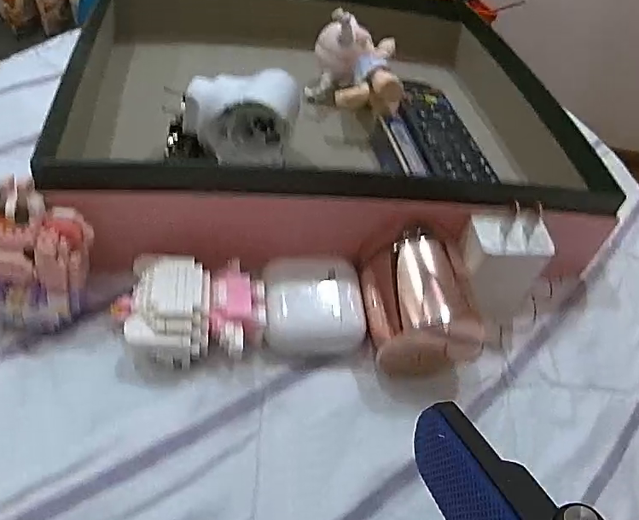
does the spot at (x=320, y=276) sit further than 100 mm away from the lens Yes
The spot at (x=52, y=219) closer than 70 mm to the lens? No
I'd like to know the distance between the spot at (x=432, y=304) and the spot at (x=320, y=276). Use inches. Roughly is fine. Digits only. 2
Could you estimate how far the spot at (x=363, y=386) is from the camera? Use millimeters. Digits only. 209
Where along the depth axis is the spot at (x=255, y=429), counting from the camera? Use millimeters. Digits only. 186
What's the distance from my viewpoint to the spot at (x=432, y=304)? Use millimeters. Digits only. 201
